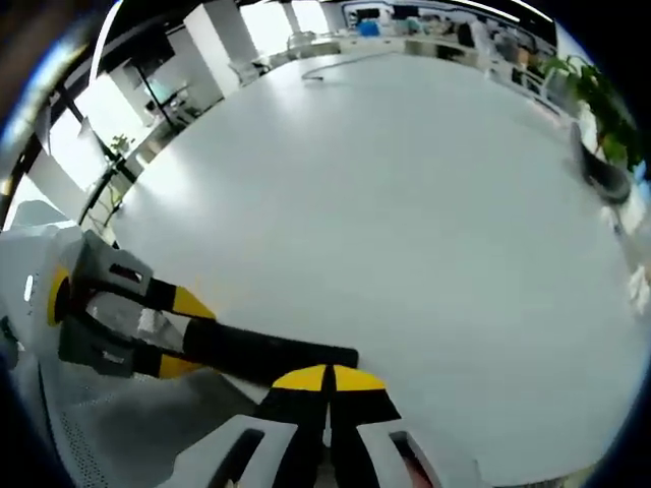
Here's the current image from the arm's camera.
Of the point at x=185, y=205 and the remote @ x=267, y=351, the one sitting further away is the point at x=185, y=205.
The vector from the point at x=506, y=242 to the remote @ x=267, y=351 has a length of 0.217 m.
The estimated depth of the point at x=414, y=385 from the camera is 0.118 m.
Ranking the point at x=243, y=283 and the point at x=407, y=157 by depth, the farther comes out as the point at x=407, y=157.
The camera sees the point at x=286, y=259 at a depth of 0.184 m.
The image puts the point at x=278, y=102 at a depth of 0.394 m.
